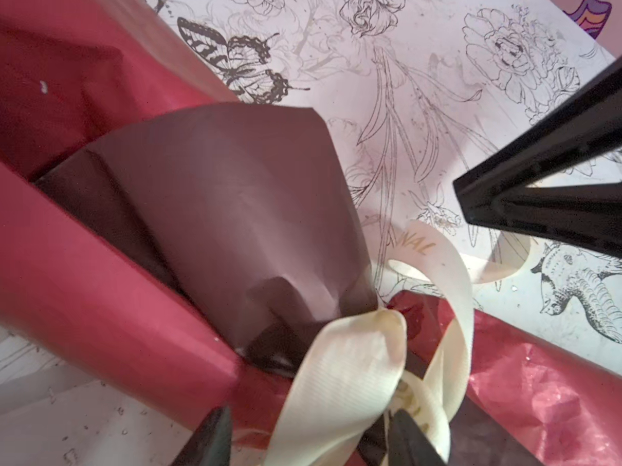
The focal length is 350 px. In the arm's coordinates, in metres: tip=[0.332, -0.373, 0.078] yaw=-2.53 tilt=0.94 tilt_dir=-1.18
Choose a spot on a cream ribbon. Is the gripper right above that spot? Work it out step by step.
Cream ribbon: at (325, 435)
Spot straight below the gripper: (305, 432)
Error right in the picture ≈ 0.006 m
Error up in the picture ≈ 0.000 m
Picture right, in the arm's axes = (cos(yaw), sin(yaw)) = (cos(-2.53), sin(-2.53)) = (-0.819, -0.574)
Picture up, in the arm's axes = (-sin(yaw), cos(yaw)) = (0.574, -0.819)
Move = error right × picture right + error up × picture up = 0.006 × (-0.819, -0.574) + 0.000 × (0.574, -0.819) = (-0.005, -0.003) m
New position = tip + move = (0.332, -0.373) + (-0.005, -0.003) = (0.327, -0.376) m
Length of the move = √((-0.005)² + (-0.003)²) = 0.006 m
Lined up (within 0.02 m)? 0.006 < 0.02, so yes
